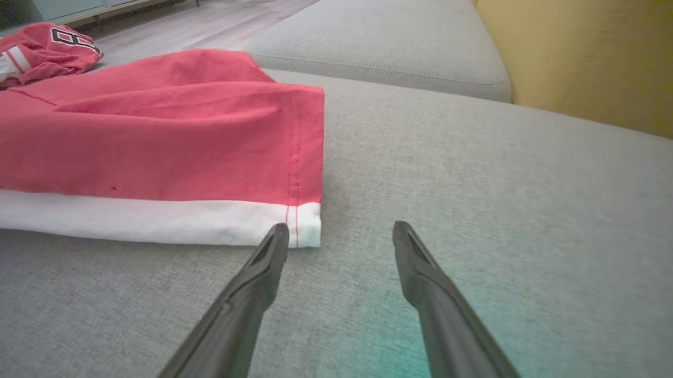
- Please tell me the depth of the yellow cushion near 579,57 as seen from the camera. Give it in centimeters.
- Roughly 34.9 cm.
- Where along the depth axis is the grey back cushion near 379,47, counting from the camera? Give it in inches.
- That's 18.9 in.
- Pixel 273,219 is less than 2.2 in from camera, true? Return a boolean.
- false
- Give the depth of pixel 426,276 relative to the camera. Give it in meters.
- About 0.080 m from the camera.
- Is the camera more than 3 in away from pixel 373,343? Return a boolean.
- true
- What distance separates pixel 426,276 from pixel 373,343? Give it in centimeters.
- About 4.9 cm apart.
